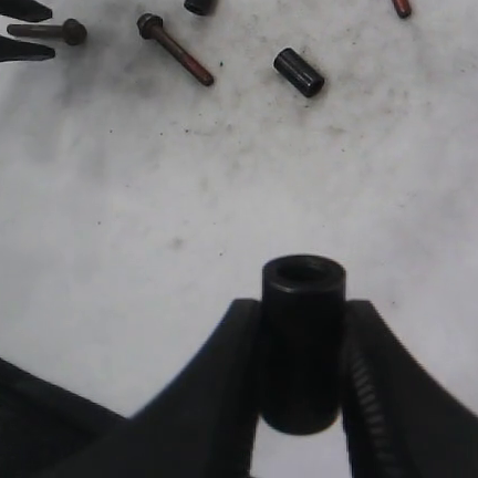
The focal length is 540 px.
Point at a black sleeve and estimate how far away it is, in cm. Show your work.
Pixel: (302, 357)
Edges: (299, 435), (304, 255)
Span in pixels = √((304 − 299)² + (435 − 255)²) = 180 px
Physical span ≈ 3.6 cm
Distance from the camera = focal length × physical span / span in pixels = 540 × 3.6 / 180 = 10.8 cm
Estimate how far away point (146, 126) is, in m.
0.41
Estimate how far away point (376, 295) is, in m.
0.34
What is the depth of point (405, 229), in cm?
34.5
